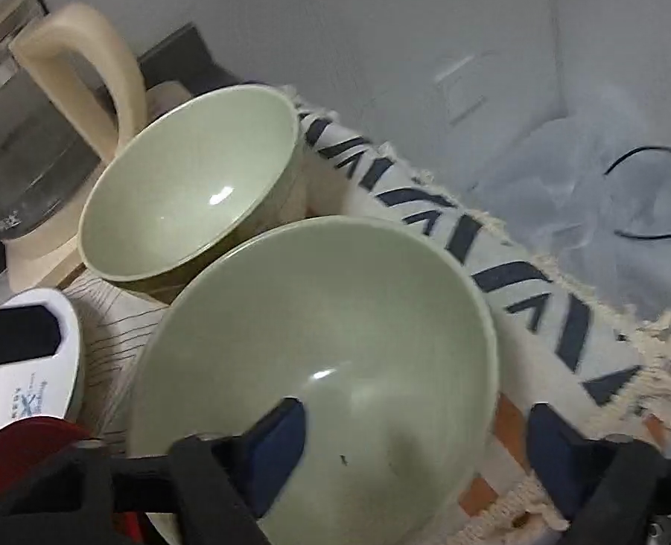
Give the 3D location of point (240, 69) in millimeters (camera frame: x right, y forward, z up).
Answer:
(-112, 599, 229)

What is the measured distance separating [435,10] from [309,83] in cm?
21.0

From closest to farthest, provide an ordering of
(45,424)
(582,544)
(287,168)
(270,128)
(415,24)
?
1. (582,544)
2. (45,424)
3. (287,168)
4. (270,128)
5. (415,24)

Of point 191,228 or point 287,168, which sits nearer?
point 287,168

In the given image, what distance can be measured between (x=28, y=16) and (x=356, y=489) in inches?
14.51

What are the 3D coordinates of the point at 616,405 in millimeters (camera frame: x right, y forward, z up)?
(125, 222, -60)

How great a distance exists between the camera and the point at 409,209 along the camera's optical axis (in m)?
0.31

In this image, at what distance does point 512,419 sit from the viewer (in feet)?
0.75

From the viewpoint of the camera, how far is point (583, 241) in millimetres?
797

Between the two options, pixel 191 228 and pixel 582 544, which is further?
pixel 191 228

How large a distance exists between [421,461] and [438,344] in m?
0.05

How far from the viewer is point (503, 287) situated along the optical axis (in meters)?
0.27

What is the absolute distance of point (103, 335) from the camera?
0.35m

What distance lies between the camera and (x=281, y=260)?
245 millimetres

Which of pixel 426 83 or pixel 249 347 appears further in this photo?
pixel 426 83

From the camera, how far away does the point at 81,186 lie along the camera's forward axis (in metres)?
0.38

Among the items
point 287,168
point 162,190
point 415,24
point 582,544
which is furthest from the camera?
point 415,24

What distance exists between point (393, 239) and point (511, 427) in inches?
3.84

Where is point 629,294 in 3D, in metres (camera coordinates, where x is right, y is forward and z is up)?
(0.428, 0.732, -0.032)

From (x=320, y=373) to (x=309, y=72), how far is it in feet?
1.58

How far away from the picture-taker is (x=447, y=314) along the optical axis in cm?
21.0

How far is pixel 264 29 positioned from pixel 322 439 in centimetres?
49.0

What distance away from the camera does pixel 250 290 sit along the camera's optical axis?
24.8 cm
